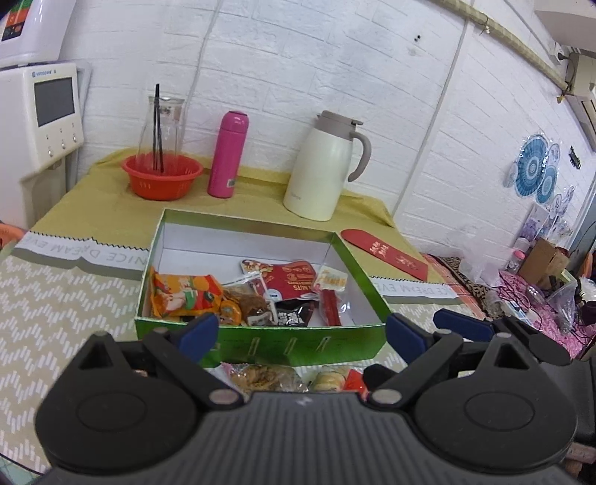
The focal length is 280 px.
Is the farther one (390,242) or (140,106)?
(390,242)

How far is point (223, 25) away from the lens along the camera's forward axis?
47.4 centimetres

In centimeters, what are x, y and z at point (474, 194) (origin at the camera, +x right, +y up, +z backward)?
(65.0, 20.9, -92.7)

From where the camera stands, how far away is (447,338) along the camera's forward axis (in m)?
0.088

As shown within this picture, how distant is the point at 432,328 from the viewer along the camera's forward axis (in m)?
0.435

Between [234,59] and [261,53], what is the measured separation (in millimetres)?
66

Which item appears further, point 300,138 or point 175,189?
point 300,138

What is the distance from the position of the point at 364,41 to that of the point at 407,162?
1.279ft

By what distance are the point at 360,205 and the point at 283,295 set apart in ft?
1.652

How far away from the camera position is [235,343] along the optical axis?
9.46 inches

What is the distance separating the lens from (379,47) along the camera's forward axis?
582 mm

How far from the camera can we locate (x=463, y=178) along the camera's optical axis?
877mm

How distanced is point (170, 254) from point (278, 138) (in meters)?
0.430

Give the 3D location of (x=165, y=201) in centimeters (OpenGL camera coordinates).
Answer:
(-29.3, 9.7, -51.8)

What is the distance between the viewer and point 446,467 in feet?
0.114

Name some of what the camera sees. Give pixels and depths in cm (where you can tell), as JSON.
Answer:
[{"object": "orange bag", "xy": [182, 296], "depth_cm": 26.8}, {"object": "red nut pack", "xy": [294, 281], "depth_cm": 40.3}, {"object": "green box", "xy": [260, 337], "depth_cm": 24.5}, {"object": "red bowl", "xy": [162, 179], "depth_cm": 46.7}, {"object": "yellow-topped sachet", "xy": [333, 279], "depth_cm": 39.4}, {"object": "bench", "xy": [56, 298]}]

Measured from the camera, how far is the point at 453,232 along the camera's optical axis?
1006mm

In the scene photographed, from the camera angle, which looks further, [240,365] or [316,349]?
[316,349]
